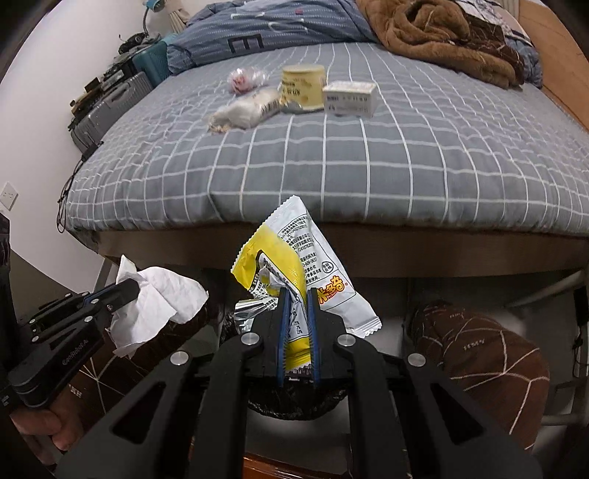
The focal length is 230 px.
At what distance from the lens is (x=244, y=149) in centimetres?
27.6

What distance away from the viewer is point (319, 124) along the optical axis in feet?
0.89

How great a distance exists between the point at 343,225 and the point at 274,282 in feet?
0.64

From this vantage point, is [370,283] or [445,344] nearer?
[445,344]

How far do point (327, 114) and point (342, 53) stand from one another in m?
0.52

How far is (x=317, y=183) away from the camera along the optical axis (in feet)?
0.80

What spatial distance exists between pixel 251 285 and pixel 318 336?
7.2 centimetres

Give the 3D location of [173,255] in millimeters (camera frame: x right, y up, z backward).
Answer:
(-298, -35, -475)

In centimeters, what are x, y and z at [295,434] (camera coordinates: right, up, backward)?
(-1.4, -58.2, -49.2)

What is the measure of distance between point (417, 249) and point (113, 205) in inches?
21.37

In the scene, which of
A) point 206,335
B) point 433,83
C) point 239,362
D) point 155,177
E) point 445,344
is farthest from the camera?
point 206,335

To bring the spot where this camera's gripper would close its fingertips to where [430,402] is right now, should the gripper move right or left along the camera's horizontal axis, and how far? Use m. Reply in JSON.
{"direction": "right", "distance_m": 0.034}

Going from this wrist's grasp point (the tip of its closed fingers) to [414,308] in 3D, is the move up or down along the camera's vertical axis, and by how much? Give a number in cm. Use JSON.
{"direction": "down", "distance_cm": 14.7}

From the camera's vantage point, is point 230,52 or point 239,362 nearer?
point 239,362

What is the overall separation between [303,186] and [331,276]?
14.4cm

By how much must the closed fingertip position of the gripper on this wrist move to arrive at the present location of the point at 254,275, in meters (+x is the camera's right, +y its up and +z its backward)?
(-0.029, 0.014, -0.009)

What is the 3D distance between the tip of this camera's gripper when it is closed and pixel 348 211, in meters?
0.15

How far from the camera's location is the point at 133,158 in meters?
0.34

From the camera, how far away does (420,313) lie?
0.45 meters

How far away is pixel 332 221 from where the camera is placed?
0.27m

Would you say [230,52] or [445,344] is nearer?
[445,344]

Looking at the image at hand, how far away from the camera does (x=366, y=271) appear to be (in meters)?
0.41

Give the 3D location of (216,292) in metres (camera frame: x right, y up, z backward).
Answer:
(-0.274, -0.170, -0.691)

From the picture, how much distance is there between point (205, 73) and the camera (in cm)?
67.2

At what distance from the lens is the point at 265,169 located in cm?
26.1

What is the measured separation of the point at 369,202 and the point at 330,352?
0.20 metres

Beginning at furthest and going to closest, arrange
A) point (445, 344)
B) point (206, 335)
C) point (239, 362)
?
1. point (206, 335)
2. point (445, 344)
3. point (239, 362)
